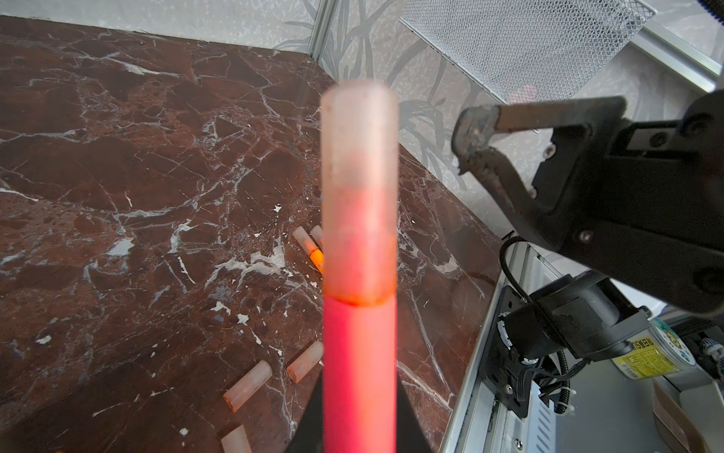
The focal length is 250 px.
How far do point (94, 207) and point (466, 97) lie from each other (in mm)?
667

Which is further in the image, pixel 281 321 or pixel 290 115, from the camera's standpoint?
pixel 290 115

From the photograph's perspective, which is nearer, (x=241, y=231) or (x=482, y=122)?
(x=482, y=122)

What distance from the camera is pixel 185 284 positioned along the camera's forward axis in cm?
23.8

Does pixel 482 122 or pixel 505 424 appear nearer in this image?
pixel 482 122

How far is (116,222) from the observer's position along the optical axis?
0.796 feet

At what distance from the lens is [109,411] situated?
17.3 centimetres

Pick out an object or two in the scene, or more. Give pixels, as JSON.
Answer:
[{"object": "pale cap", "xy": [358, 176]}, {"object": "pink-red pen", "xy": [358, 364]}]

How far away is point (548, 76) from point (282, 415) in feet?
1.979

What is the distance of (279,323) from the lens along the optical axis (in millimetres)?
256

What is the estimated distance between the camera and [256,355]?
23.1 cm

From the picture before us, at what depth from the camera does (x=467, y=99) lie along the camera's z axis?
0.594m

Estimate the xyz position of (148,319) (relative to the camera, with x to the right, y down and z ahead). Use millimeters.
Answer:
(-177, 73, 211)

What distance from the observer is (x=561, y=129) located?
119 mm

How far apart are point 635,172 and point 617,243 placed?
0.032 meters

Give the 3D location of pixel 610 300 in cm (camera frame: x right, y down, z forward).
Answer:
(27.3, 7.7, 27.7)

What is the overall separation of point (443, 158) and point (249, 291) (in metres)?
0.573

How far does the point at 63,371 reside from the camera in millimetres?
174
